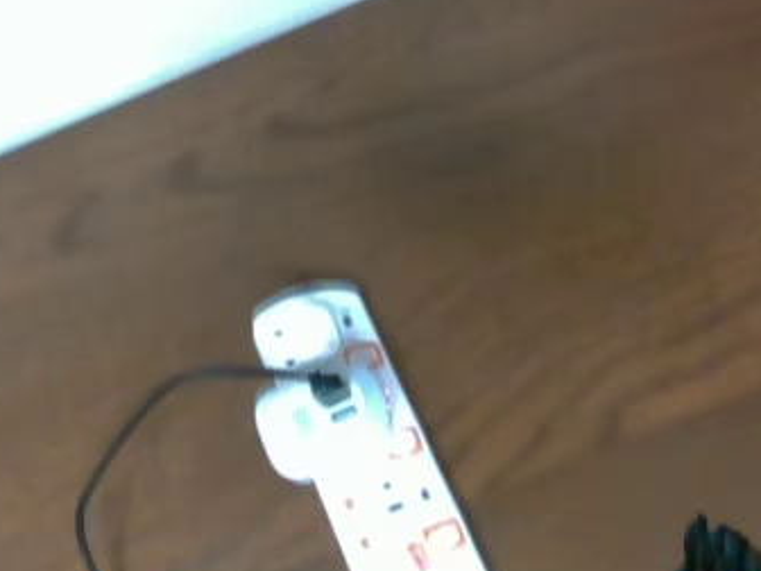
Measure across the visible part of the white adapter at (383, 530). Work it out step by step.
Physical size ≈ 6.5 cm
Edges: (342, 550), (451, 499)
Apparent size = √((451 - 342)² + (550 - 499)²) = 120 px
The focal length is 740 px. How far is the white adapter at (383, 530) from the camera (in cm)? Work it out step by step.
Depth = focal length · physical size / apparent size = 740 · 6.5 / 120 = 40.1 cm
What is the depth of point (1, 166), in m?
0.546
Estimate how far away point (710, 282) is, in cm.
43.1
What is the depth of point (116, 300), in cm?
49.4
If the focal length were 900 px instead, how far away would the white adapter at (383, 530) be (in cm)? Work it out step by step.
Depth = focal length · physical size / apparent size = 900 · 6.5 / 120 = 48.8 cm
